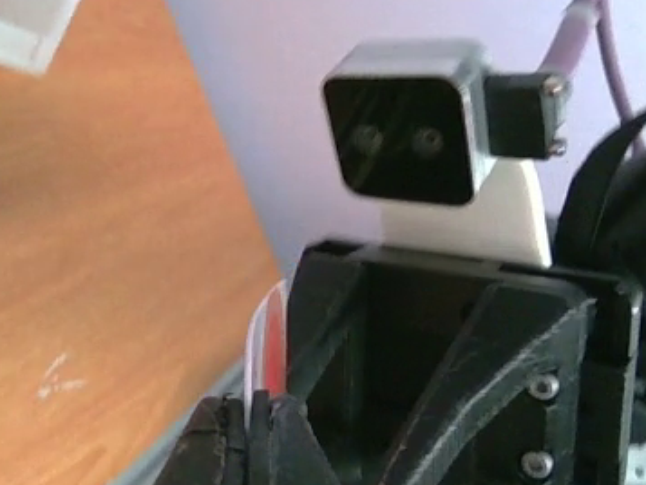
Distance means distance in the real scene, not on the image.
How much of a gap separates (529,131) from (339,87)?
5.1 cm

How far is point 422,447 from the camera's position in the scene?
152mm

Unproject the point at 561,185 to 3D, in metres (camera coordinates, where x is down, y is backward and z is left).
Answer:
(-0.057, -0.718, -0.231)

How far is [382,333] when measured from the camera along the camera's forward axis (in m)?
0.217

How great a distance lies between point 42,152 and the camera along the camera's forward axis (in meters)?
0.492

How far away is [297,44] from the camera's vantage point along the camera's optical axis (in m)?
0.759

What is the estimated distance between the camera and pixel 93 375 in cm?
47.1

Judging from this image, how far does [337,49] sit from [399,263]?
581 mm

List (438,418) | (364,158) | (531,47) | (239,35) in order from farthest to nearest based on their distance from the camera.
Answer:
(239,35)
(531,47)
(364,158)
(438,418)

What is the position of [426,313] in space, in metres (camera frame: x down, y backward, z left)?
(0.020, -0.209, -0.029)

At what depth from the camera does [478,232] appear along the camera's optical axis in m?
0.213

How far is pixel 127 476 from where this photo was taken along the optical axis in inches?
18.59

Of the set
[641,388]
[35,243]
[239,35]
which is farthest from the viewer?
[239,35]

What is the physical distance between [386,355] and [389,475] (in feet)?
0.242

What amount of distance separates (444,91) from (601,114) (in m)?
0.568

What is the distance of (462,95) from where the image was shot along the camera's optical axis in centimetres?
18.0

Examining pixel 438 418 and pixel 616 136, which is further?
pixel 616 136

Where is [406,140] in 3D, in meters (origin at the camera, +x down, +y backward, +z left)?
(-0.028, -0.195, -0.022)

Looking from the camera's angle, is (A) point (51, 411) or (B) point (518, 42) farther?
(B) point (518, 42)

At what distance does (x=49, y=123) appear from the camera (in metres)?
0.508

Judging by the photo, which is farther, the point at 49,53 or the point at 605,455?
the point at 49,53

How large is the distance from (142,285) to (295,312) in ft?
1.253

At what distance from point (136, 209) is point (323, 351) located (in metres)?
0.418
